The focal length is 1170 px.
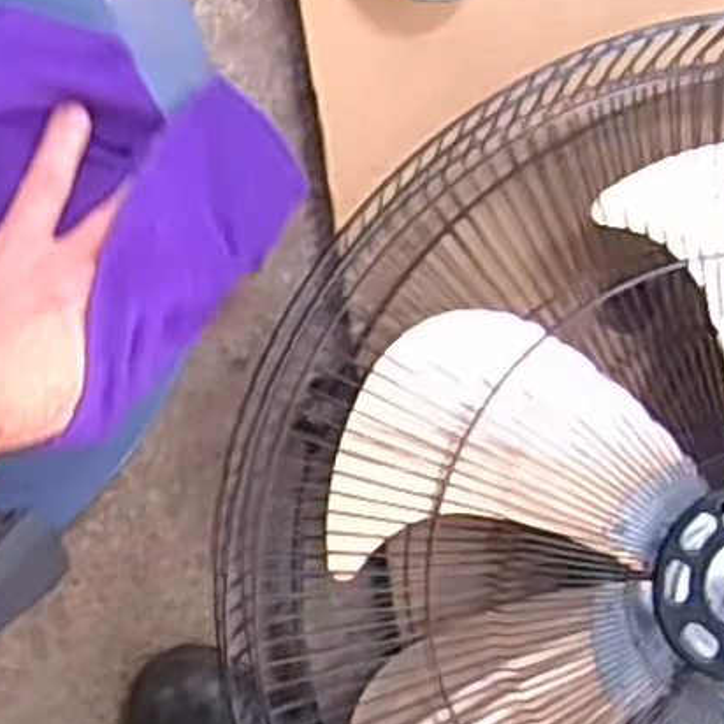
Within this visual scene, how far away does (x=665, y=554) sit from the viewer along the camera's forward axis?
559 mm

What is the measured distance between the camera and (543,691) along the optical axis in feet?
1.837

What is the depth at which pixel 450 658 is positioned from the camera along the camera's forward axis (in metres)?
0.561

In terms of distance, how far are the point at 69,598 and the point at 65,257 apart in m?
0.187

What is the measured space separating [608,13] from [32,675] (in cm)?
42.8

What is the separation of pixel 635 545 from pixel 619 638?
0.150ft

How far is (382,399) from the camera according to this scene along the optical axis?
542 millimetres

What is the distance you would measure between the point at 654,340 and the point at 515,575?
0.424ft

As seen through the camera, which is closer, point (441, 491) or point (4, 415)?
point (4, 415)

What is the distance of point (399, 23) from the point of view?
570 mm

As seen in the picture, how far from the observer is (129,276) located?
47.0 cm

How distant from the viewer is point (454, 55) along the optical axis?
22.56 inches

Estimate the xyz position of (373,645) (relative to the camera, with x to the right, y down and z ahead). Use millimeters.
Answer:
(6, 145, 591)

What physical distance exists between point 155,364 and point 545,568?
0.222 meters

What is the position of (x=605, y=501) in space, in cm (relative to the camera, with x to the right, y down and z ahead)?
(11.4, 6.6, 55.8)

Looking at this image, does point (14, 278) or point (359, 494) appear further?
point (359, 494)

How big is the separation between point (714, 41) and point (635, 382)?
15.5cm

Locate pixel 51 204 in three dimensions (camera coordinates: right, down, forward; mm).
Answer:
(-129, -65, 485)

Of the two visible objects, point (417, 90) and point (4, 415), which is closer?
point (4, 415)

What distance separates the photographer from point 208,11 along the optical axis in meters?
0.572

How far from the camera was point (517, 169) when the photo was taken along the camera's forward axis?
551mm
